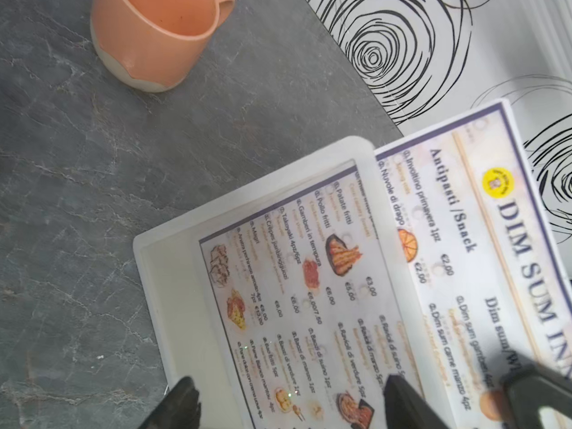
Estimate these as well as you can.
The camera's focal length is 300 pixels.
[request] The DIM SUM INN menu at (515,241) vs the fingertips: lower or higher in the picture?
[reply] Higher.
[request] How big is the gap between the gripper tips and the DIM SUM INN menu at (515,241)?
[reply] 11.2 cm.
